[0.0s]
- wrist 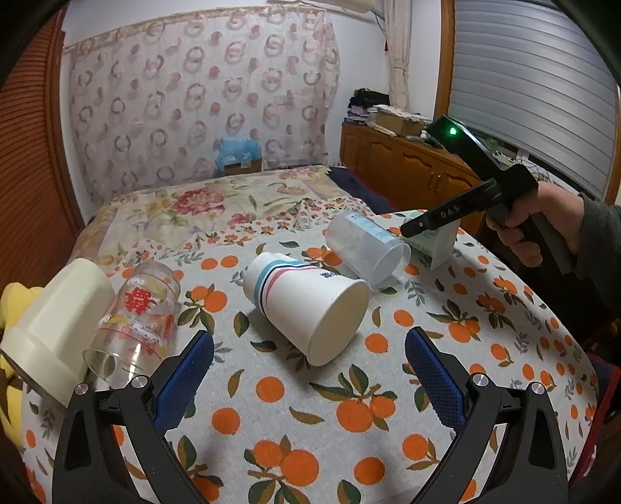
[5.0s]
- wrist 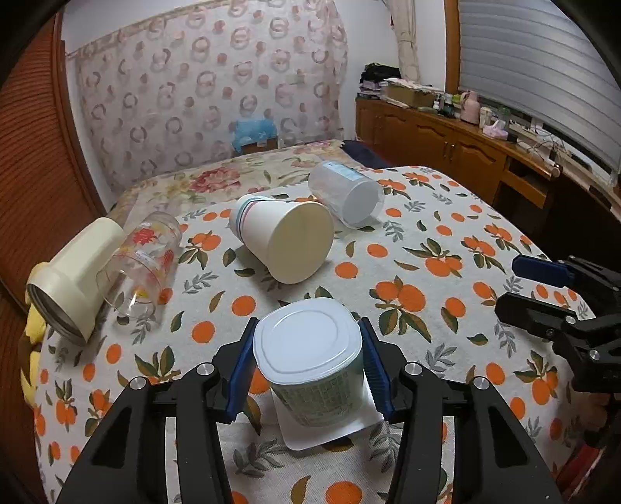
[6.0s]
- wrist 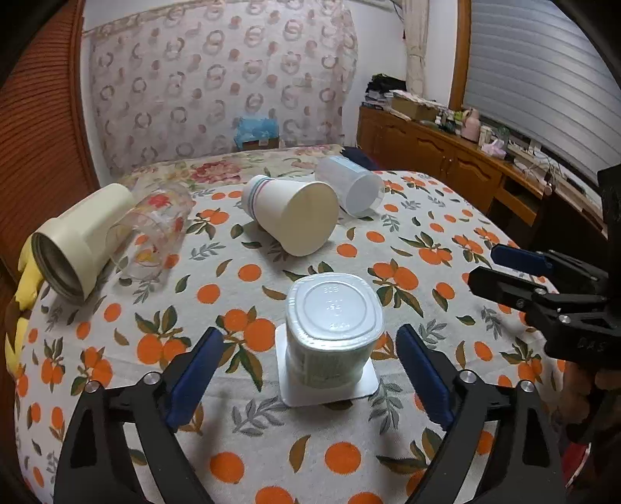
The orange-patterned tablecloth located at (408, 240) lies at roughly 256 mm from the camera.
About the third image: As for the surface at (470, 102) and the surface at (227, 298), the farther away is the surface at (470, 102).
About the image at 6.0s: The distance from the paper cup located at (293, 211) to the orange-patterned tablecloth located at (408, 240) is 143 mm.
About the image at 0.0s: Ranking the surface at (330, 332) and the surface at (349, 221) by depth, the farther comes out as the surface at (349, 221).
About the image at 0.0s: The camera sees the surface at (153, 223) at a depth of 842 mm.
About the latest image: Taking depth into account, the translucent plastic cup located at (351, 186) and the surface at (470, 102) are 2004 mm apart.
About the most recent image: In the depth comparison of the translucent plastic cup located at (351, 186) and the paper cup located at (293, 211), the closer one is the paper cup.
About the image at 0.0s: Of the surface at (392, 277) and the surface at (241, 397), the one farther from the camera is the surface at (392, 277).
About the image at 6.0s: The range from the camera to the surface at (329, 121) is 1918 mm.
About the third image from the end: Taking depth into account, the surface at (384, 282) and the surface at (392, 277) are 15 mm apart.
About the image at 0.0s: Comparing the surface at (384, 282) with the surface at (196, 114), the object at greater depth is the surface at (196, 114).
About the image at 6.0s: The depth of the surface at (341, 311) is 110 mm.
